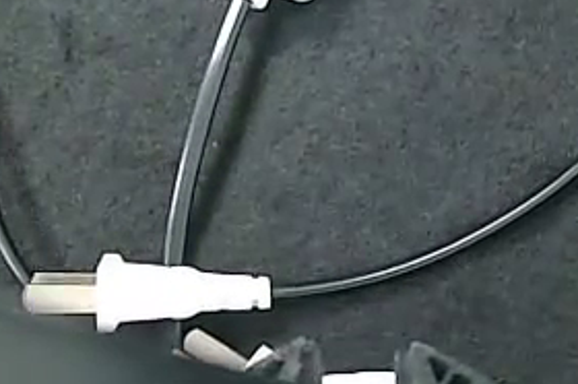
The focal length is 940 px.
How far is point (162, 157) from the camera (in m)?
0.233
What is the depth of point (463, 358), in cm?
21.8
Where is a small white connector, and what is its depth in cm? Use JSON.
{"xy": [122, 294], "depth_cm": 20.6}
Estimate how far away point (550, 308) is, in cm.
21.9
